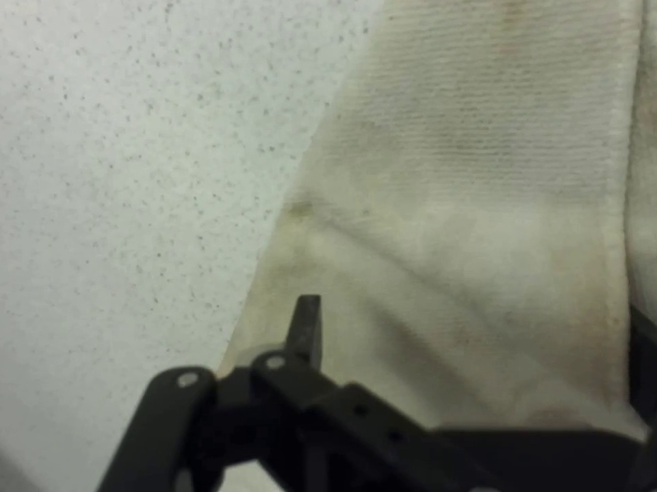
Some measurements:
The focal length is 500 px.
Is the surface at (200, 85) at less than 10 inches from the camera? True or false?
True

Out of the surface at (1, 91) and the surface at (514, 361), which one is the farther away?
The surface at (1, 91)

What distance is the surface at (413, 441) from the camera at? [inches]
About 3.3 inches

